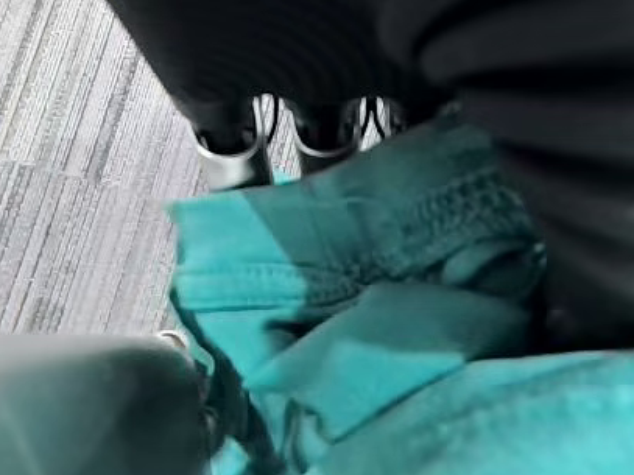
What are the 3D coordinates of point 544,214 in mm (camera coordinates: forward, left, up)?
(78, -39, 4)

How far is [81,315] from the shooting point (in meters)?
0.582

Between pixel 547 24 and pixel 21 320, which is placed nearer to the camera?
pixel 547 24

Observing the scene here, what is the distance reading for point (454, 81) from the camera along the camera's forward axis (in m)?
0.071

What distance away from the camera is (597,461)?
0.265 ft

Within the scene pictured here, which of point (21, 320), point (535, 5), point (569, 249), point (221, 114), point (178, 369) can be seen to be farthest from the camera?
point (21, 320)

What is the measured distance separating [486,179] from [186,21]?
3.09 inches

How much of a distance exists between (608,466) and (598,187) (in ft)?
0.175

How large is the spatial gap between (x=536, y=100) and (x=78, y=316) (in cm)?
62.7

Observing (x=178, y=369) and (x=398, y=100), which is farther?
(x=178, y=369)

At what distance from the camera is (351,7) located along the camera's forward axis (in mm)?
72

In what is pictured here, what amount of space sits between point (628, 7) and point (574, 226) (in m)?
0.035

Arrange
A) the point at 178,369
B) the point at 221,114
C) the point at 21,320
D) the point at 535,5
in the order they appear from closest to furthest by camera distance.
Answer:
the point at 535,5
the point at 221,114
the point at 178,369
the point at 21,320

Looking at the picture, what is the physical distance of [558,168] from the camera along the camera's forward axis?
70mm

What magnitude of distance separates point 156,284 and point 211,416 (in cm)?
43.3

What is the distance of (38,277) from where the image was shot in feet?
1.975

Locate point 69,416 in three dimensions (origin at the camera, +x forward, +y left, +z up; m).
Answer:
(0.139, 0.071, -0.052)

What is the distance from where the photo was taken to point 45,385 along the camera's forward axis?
140mm

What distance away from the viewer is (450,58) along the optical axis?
0.218ft

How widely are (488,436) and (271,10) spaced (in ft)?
0.286

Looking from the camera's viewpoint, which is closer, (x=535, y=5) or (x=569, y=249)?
(x=535, y=5)

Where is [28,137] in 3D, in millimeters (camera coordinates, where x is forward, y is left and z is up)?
(641, 358, 122)

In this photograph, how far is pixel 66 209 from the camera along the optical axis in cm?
62.0
